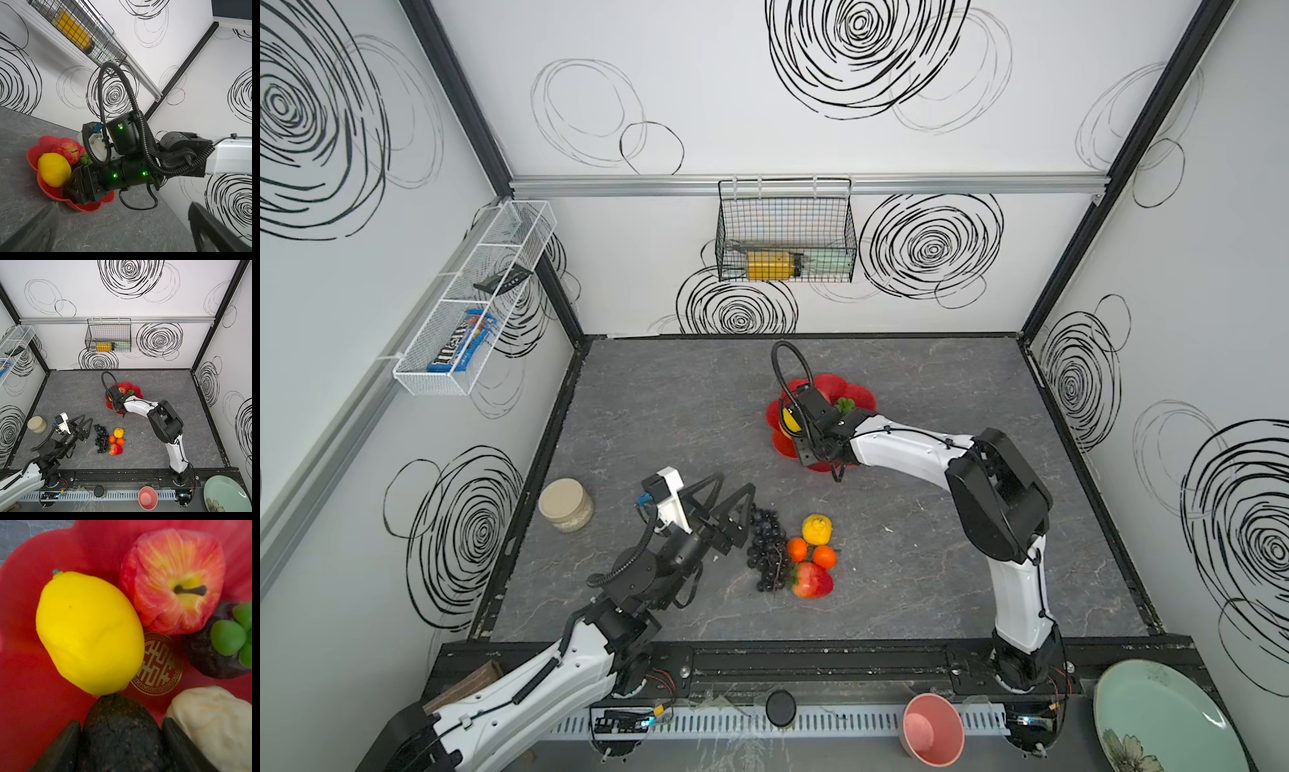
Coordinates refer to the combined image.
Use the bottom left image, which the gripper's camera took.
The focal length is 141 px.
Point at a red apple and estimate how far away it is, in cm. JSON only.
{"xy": [172, 583], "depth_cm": 7.9}
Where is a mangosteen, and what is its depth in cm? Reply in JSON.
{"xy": [207, 655], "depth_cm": 10.6}
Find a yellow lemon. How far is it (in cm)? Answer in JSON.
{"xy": [90, 633], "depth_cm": 8.1}
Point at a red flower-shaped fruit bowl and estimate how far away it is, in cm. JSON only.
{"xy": [11, 716], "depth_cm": 8.8}
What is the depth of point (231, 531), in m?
0.119
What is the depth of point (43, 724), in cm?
9.8
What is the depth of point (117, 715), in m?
0.078
